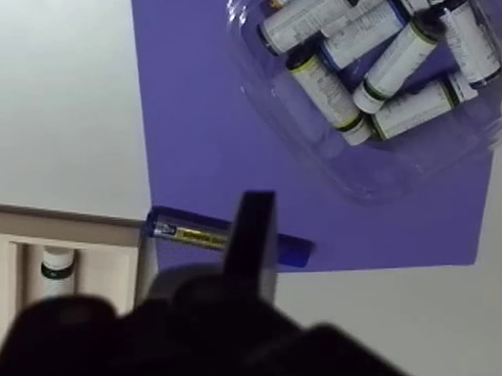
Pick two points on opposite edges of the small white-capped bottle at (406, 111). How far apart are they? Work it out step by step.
Actual size ≈ 7.2 cm
Edge pixels: (373, 127), (468, 83)
Size in the image = √((468 − 373)² + (127 − 83)²) = 105 px
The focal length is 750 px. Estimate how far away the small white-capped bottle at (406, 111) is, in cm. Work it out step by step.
Depth = focal length × actual size / size in the image = 750 × 7.2 / 105 = 51.4 cm
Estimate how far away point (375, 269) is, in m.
0.622
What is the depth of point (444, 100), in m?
0.521
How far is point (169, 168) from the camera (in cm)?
55.3
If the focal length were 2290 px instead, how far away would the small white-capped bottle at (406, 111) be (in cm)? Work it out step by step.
Depth = focal length × actual size / size in the image = 2290 × 7.2 / 105 = 157.0 cm
